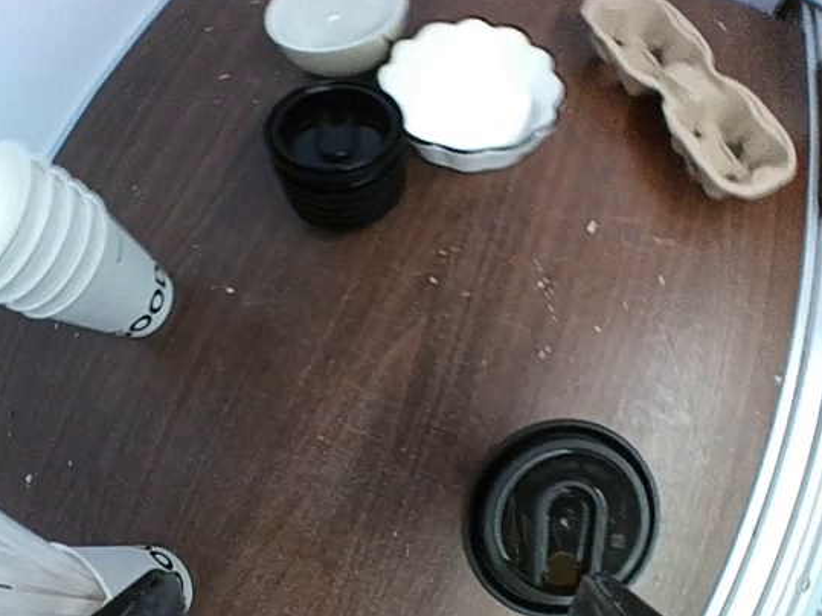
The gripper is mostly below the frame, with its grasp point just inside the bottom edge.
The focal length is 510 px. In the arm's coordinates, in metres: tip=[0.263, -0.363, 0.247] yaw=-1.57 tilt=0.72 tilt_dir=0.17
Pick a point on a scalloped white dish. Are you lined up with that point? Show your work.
Scalloped white dish: pixel (476, 90)
Going straight down, the gripper lands at: (431, 523)
Offset right in the image ≈ 0.050 m
Offset up in the image ≈ 0.324 m
Image right, in the arm's axes = (cos(yaw), sin(yaw)) = (cos(-1.57), sin(-1.57)) = (0.001, -1.000)
Image up, in the arm's axes = (-sin(yaw), cos(yaw)) = (1.000, 0.001)
Move = offset right · image right + offset up · image up = 0.050 · (0.001, -1.000) + 0.324 · (1.000, 0.001) = (0.324, -0.050) m
Target = tip + move = (0.263, -0.363) + (0.324, -0.050) = (0.587, -0.413) m
Distance to move = √(0.324² + (-0.050)²) = 0.328 m
Lined up (within 0.02 m)? 0.328 ≥ 0.02, so no
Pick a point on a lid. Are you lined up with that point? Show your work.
Lid: pixel (565, 502)
Going straight down, the gripper lands at: (431, 523)
Offset right in the image ≈ 0.061 m
Offset up in the image ≈ 0.016 m
Image right, in the arm's axes = (cos(yaw), sin(yaw)) = (cos(-1.57), sin(-1.57)) = (0.001, -1.000)
Image up, in the arm's axes = (-sin(yaw), cos(yaw)) = (1.000, 0.001)
Move = offset right · image right + offset up · image up = 0.061 · (0.001, -1.000) + 0.016 · (1.000, 0.001) = (0.016, -0.061) m
Target = tip + move = (0.263, -0.363) + (0.016, -0.061) = (0.279, -0.424) m
Distance to move = √(0.016² + (-0.061)²) = 0.063 m
Lined up (within 0.02 m)? 0.063 ≥ 0.02, so no
